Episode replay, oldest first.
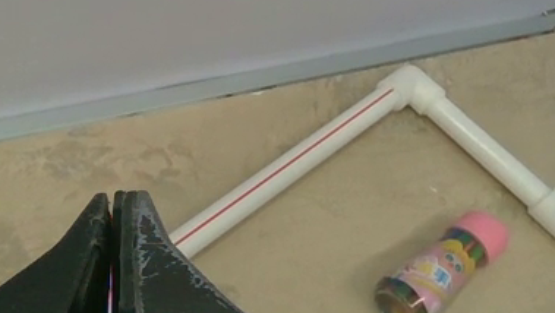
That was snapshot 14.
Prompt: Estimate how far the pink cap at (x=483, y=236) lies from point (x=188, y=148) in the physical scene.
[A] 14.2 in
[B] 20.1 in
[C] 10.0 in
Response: [C] 10.0 in

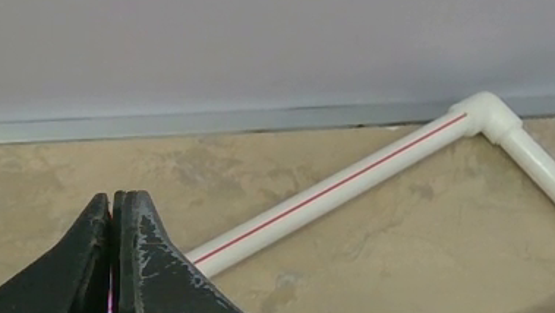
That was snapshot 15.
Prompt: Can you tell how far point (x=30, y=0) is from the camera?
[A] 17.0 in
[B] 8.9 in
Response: [A] 17.0 in

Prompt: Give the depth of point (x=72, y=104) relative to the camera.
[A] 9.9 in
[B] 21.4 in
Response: [B] 21.4 in

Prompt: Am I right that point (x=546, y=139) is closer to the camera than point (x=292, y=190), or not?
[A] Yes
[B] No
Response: [B] No

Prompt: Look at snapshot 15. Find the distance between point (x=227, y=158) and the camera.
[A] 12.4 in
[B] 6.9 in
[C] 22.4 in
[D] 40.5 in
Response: [C] 22.4 in

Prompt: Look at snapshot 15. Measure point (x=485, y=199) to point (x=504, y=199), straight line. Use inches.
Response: 0.7 in

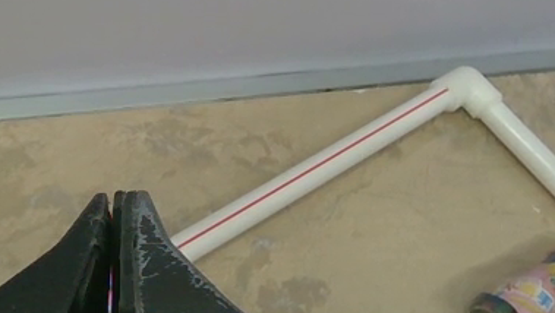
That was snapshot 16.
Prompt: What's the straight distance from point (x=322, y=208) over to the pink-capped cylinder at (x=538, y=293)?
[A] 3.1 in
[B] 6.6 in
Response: [B] 6.6 in

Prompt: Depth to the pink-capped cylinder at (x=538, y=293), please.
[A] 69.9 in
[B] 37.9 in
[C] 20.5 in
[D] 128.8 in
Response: [C] 20.5 in

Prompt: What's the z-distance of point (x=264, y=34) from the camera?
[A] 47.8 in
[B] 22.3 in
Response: [B] 22.3 in

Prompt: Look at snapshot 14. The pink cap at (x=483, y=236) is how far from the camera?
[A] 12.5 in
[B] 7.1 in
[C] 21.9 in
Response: [C] 21.9 in

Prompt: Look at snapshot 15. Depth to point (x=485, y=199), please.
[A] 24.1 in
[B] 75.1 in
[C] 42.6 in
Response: [A] 24.1 in

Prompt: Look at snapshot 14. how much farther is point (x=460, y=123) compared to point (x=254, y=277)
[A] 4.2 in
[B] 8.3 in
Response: [A] 4.2 in

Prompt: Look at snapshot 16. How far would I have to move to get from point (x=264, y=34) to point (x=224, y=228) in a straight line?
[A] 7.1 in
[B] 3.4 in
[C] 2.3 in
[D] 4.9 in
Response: [A] 7.1 in

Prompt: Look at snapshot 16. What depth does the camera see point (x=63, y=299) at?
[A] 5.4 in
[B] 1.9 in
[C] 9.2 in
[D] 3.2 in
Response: [D] 3.2 in

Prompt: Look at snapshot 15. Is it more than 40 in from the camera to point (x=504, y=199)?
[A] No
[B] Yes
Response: [A] No

